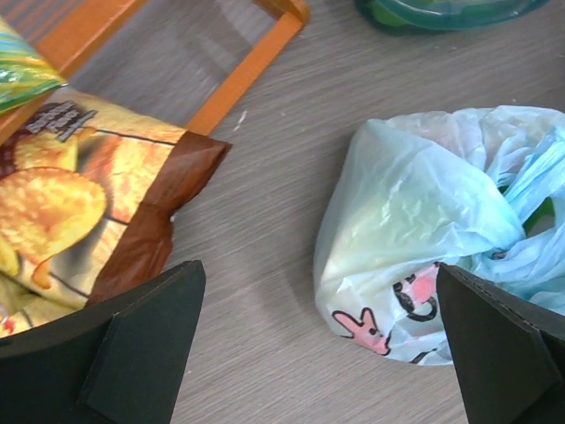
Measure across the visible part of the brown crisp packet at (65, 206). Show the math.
True size: about 14.2 cm
Edge pixels: (22, 284), (121, 107)
Size in pixels = sqrt((121 - 22)^2 + (284 - 107)^2) = 203 px
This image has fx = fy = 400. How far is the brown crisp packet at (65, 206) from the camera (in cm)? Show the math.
Depth = focal length * true size / size in pixels = 400 * 14.2 / 203 = 28.0 cm
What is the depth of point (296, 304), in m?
0.375
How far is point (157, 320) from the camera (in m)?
0.108
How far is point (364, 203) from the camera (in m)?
0.299
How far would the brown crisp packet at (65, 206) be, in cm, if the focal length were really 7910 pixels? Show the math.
Depth = focal length * true size / size in pixels = 7910 * 14.2 / 203 = 553.3 cm
